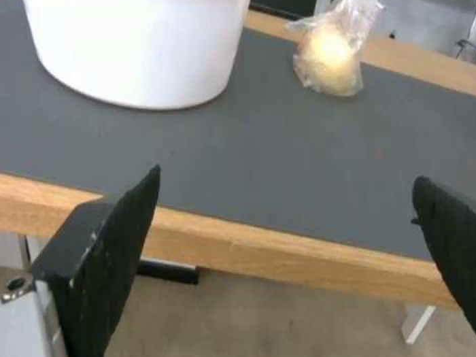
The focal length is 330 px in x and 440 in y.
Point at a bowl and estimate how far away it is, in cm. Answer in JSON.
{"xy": [130, 29], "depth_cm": 24.9}
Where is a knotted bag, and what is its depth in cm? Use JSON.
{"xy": [330, 54], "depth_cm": 40.4}
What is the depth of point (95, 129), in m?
0.260
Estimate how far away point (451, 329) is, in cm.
130.6
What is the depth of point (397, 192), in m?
0.308
